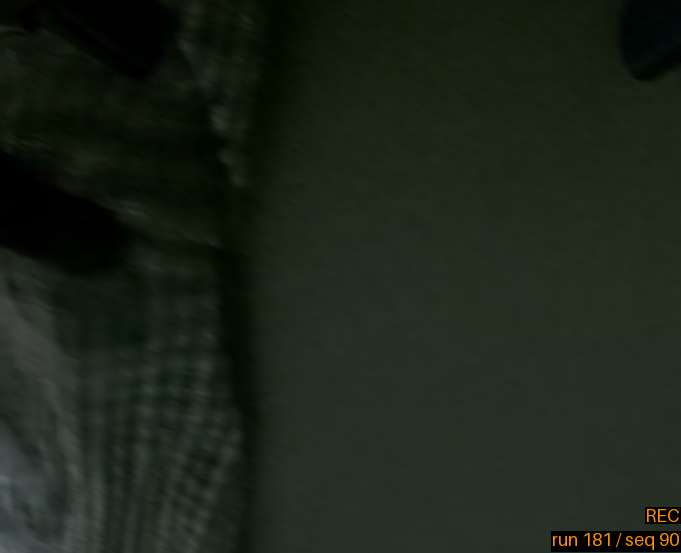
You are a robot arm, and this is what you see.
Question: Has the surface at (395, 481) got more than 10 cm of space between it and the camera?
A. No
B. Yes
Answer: B. Yes

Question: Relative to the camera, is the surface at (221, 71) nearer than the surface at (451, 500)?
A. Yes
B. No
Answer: A. Yes

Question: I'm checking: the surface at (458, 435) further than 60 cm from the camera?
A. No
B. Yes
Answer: A. No

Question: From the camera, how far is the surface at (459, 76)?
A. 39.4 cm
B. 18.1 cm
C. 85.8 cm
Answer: B. 18.1 cm

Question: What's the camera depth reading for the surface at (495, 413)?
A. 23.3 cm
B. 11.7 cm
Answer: A. 23.3 cm

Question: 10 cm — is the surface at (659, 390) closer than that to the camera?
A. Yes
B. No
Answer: B. No

